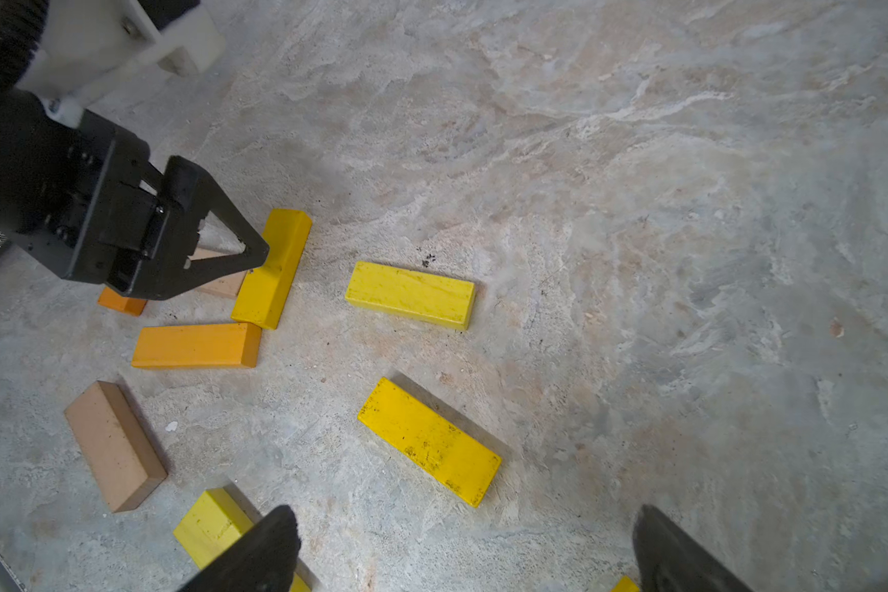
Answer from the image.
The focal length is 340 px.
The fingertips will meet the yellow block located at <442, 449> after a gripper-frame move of 0.5 in to the left, 2.7 in down and 3.6 in forward.
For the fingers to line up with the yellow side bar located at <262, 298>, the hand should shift 6.0 in to the left.
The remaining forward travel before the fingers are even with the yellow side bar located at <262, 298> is 7.1 in.
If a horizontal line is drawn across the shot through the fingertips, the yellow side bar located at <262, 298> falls above it.
